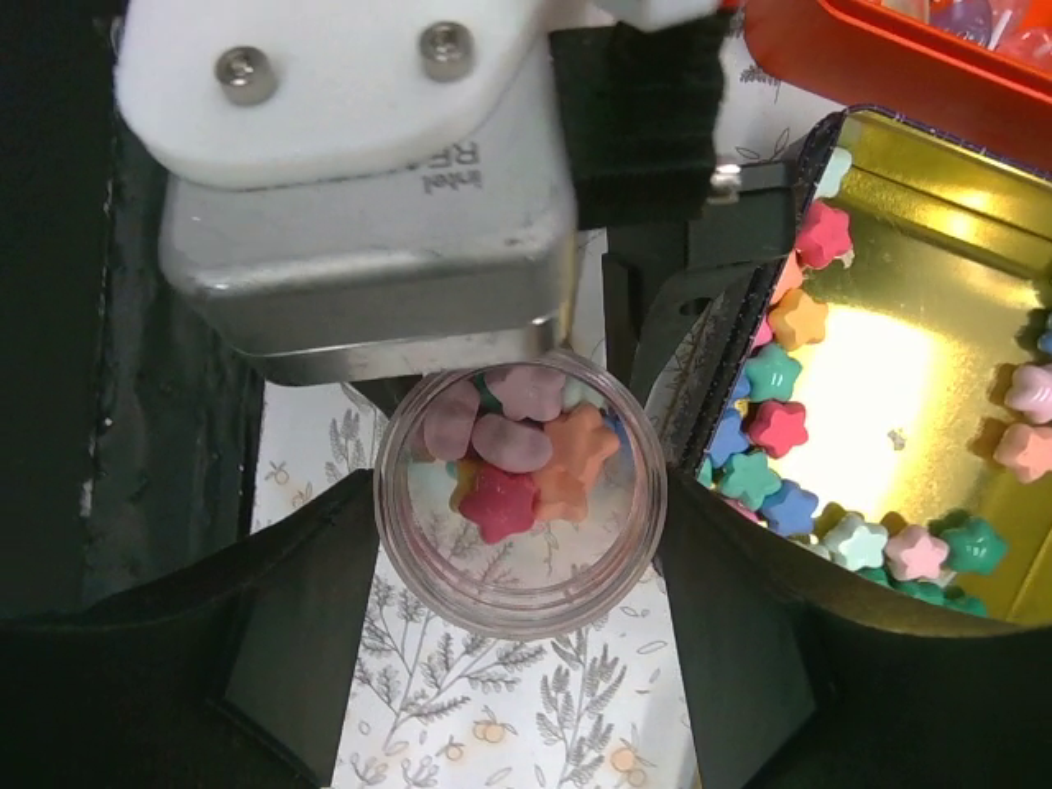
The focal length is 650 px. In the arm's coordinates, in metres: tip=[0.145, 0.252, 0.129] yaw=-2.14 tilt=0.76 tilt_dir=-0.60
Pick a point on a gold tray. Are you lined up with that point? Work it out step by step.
Gold tray: pixel (937, 308)
Spot straight below the gripper: (519, 451)
Offset right in the picture ≈ 0.170 m
Offset up in the picture ≈ 0.044 m
Picture right, in the arm's axes = (cos(yaw), sin(yaw)) = (cos(-2.14), sin(-2.14)) = (-0.539, -0.842)
Picture up, in the arm's axes = (-sin(yaw), cos(yaw)) = (0.842, -0.539)
Move = offset right × picture right + offset up × picture up = 0.170 × (-0.539, -0.842) + 0.044 × (0.842, -0.539) = (-0.055, -0.167) m
Goal = tip + move = (0.145, 0.252) + (-0.055, -0.167) = (0.090, 0.085) m
Distance to move = √((-0.055)² + (-0.167)²) = 0.176 m
Lined up (within 0.02 m)? 0.176 ≥ 0.02, so no
